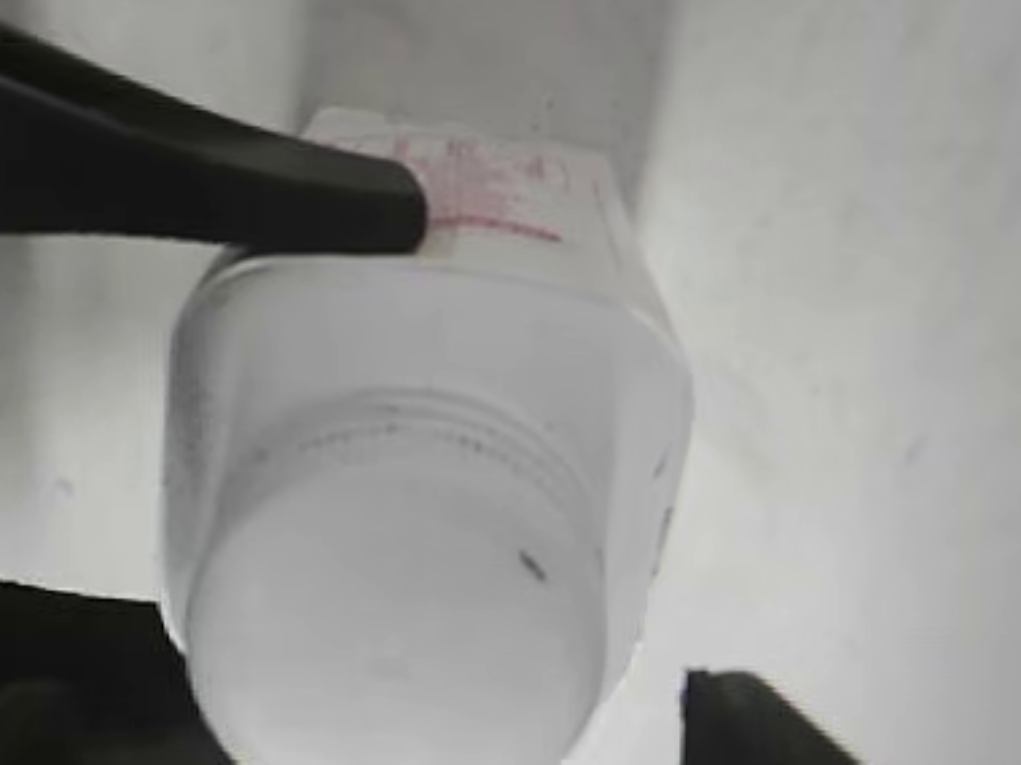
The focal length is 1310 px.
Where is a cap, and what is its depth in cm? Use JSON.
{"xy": [393, 642], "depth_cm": 11.9}
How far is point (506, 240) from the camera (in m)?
0.142
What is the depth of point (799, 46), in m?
0.209
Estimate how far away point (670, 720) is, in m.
0.264
